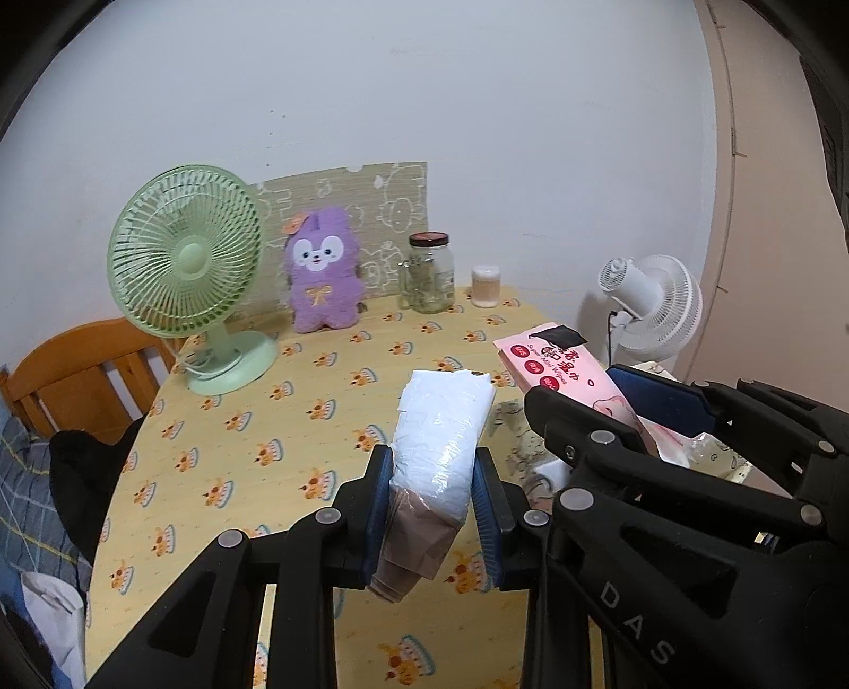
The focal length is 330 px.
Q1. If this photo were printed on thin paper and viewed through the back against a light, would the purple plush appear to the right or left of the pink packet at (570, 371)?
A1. right

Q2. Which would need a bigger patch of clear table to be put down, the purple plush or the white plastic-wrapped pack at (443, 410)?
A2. the purple plush

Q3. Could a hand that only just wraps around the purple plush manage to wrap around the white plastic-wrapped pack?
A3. yes

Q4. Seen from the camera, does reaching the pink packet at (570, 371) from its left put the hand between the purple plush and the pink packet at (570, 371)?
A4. yes

